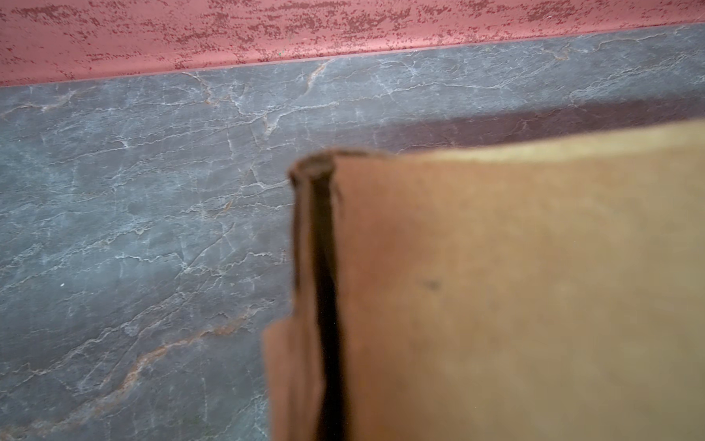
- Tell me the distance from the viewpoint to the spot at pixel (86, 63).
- approx. 299 mm
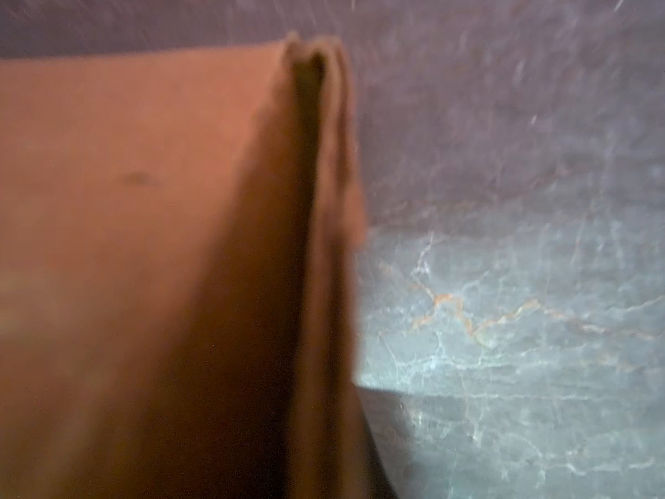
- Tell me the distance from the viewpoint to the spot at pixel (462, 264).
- approx. 160 mm
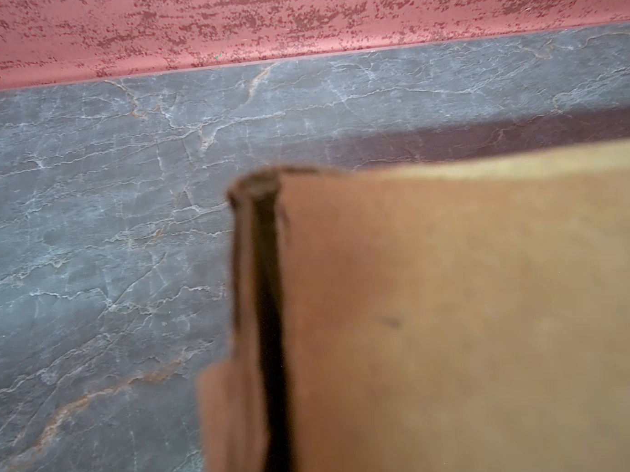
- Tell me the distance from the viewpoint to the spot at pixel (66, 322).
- approx. 182 mm
